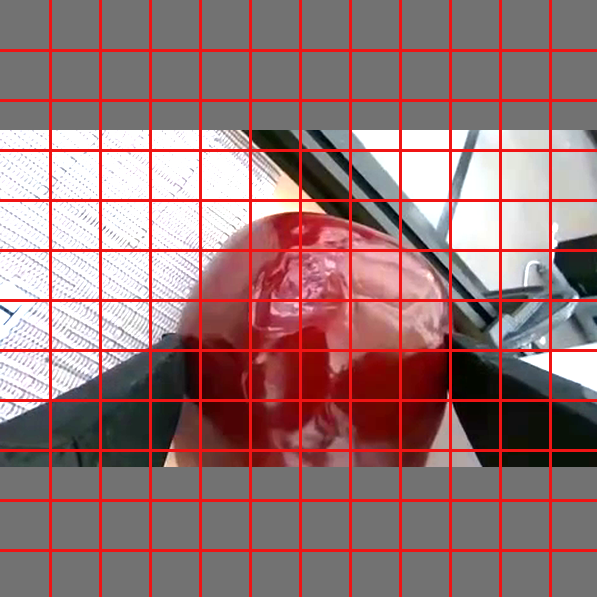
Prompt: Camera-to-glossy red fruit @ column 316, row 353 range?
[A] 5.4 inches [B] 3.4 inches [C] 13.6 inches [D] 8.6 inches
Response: [B] 3.4 inches

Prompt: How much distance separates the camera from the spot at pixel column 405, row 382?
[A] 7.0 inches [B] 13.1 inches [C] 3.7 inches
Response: [C] 3.7 inches

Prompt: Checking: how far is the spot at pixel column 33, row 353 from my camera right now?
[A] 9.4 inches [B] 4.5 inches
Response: [B] 4.5 inches

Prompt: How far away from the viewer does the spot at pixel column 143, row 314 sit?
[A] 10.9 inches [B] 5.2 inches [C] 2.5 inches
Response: [B] 5.2 inches

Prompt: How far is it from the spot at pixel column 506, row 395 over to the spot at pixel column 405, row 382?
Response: 0.8 inches

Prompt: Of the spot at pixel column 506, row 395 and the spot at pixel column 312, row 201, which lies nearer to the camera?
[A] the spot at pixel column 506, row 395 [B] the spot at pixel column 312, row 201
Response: [A] the spot at pixel column 506, row 395

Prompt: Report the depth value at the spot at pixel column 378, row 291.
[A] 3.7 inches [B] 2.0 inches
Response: [A] 3.7 inches

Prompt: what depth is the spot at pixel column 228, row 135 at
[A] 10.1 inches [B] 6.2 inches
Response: [B] 6.2 inches

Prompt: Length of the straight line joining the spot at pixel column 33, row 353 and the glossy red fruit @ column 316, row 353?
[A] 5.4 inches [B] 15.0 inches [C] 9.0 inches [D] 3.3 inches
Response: [D] 3.3 inches

